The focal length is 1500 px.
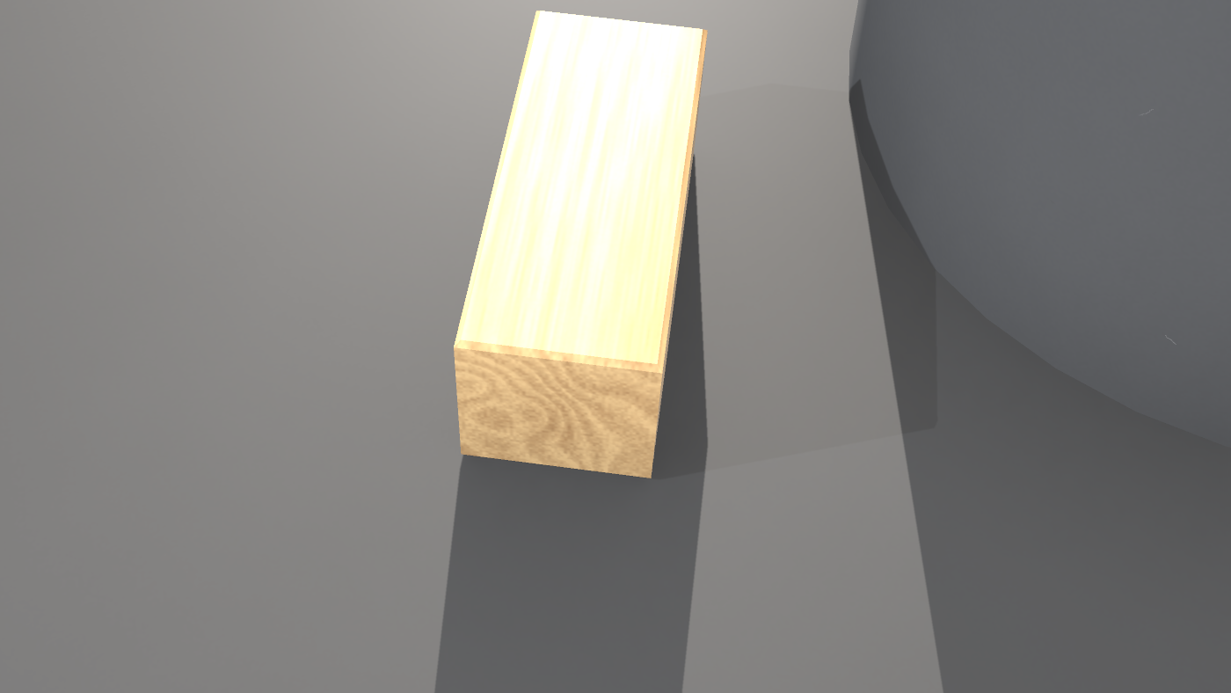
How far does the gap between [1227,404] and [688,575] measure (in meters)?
0.09

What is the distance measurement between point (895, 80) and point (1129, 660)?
0.334ft

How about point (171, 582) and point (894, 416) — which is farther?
point (894, 416)

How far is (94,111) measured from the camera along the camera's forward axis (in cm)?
27.6

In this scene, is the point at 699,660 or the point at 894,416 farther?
the point at 894,416

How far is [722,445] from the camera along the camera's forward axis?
23.5 cm

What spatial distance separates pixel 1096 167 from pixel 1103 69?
0.02m

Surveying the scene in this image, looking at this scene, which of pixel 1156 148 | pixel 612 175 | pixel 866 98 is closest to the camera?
pixel 1156 148

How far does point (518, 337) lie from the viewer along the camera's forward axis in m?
0.21

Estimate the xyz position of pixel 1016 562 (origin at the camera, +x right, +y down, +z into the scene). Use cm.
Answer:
(6.0, 3.2, 22.4)

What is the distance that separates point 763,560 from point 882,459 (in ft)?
0.09

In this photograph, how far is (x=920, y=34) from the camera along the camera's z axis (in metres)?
0.24

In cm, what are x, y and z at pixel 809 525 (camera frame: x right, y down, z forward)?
(2.9, 2.7, 22.7)

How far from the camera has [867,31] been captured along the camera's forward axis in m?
0.27

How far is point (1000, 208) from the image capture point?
0.778 ft

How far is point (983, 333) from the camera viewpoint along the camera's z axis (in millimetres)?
252

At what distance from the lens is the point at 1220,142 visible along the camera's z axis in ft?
0.66

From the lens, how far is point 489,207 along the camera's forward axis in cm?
22.7

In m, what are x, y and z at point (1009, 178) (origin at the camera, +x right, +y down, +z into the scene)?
(0.061, -0.026, 0.232)

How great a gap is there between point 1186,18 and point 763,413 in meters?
0.09

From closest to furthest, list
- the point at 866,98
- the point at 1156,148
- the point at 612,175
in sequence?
the point at 1156,148, the point at 612,175, the point at 866,98

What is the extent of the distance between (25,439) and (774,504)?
115 mm
